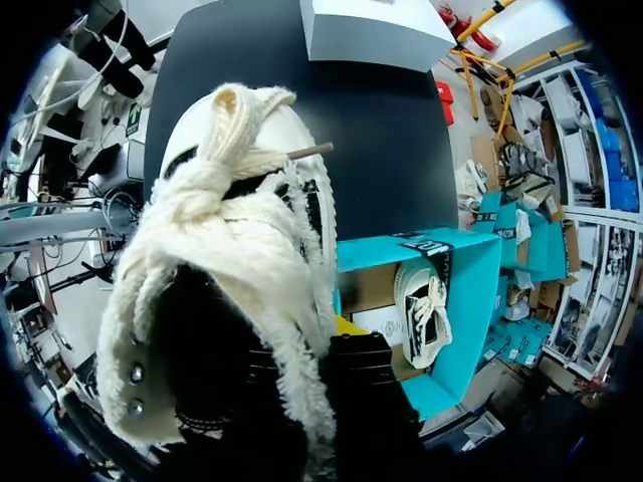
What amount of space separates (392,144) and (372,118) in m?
0.064

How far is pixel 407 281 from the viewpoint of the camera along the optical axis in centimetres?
36.5

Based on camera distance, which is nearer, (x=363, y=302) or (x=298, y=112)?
(x=298, y=112)

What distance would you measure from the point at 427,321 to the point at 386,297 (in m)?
0.100

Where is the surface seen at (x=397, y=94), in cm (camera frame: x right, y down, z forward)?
(16.1, -31.2, 35.9)

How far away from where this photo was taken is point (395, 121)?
0.367 metres

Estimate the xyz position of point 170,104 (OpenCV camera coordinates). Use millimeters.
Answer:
(-336, -296, 303)

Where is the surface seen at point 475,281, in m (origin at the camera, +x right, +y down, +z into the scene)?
(0.293, 0.082, 0.323)

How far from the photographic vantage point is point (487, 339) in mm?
1194

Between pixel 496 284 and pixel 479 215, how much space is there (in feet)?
3.521

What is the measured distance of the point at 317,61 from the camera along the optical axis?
0.330 m

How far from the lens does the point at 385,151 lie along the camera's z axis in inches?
14.69

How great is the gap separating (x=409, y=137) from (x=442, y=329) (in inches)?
15.53

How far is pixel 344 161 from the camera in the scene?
367 millimetres

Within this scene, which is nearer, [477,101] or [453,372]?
[453,372]

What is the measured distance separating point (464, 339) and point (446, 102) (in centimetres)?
150.1

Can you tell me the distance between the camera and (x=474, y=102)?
3.538 feet

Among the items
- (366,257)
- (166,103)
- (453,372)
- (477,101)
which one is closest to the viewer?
(366,257)

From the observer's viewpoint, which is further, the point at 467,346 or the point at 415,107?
the point at 415,107

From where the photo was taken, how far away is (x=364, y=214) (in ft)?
1.260

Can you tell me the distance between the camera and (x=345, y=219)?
0.380 metres

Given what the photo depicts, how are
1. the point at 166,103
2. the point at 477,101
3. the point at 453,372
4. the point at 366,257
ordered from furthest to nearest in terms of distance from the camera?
the point at 477,101 > the point at 453,372 > the point at 166,103 > the point at 366,257

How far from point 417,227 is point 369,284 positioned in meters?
0.152
